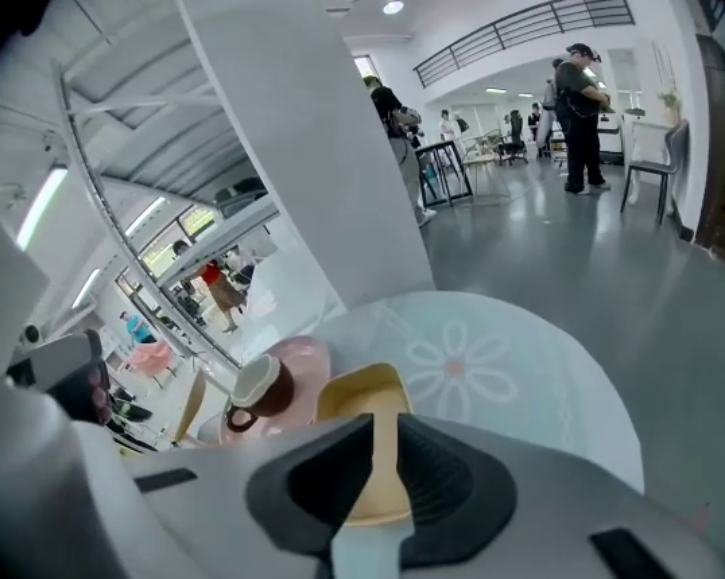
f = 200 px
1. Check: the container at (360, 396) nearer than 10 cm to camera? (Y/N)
N
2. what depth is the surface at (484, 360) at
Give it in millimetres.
221 mm.
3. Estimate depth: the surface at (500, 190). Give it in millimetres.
2107 mm from the camera.
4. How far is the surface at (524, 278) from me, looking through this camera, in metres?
Around 0.970 m.
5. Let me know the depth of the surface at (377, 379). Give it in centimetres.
Maybe 24.8 cm.
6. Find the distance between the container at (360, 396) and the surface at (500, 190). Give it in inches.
That's roughly 113.6 in.
